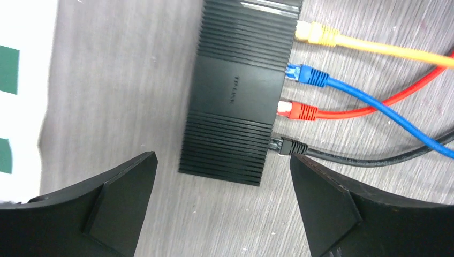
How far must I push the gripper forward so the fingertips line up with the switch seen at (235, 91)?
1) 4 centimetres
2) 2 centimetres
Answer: 1
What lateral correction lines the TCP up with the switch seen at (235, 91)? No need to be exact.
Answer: Right by 1 centimetre.
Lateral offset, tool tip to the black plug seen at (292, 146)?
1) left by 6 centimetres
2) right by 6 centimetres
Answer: 2
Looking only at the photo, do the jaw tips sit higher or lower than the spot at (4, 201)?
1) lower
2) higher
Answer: 2
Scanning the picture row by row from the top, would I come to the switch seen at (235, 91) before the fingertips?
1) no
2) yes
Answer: 2
